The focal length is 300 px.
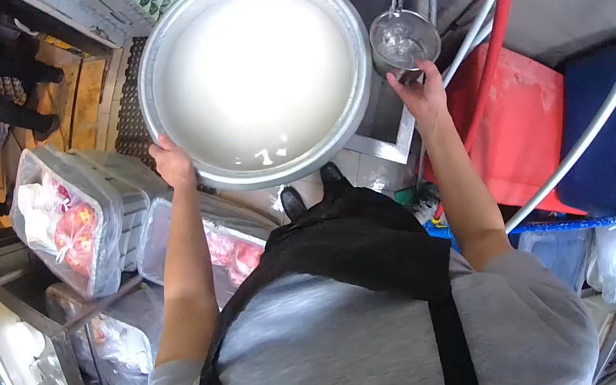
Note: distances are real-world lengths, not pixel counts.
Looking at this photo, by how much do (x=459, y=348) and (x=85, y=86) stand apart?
1883 mm

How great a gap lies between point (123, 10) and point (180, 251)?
1.183 m

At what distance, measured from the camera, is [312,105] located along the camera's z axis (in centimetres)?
50.9

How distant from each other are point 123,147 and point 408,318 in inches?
57.83

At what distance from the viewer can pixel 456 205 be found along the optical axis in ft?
1.236

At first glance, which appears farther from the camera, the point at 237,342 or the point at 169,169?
the point at 169,169

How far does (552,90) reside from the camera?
653mm

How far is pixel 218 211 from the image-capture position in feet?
3.557

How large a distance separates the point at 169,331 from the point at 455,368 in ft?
0.968

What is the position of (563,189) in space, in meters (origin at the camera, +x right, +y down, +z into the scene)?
(0.804, 0.007, 0.663)

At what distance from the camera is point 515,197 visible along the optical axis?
71.4 cm

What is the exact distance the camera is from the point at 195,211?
0.435m

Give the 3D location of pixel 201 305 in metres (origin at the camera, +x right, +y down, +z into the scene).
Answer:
(-0.129, 0.139, 0.324)

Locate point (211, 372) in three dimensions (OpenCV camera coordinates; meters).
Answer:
(-0.079, 0.150, 0.202)

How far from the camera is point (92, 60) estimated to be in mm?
1225

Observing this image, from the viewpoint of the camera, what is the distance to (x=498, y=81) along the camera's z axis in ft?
2.246

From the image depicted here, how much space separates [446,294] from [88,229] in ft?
3.026

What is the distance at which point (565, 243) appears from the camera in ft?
2.306

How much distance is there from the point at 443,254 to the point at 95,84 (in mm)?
1770
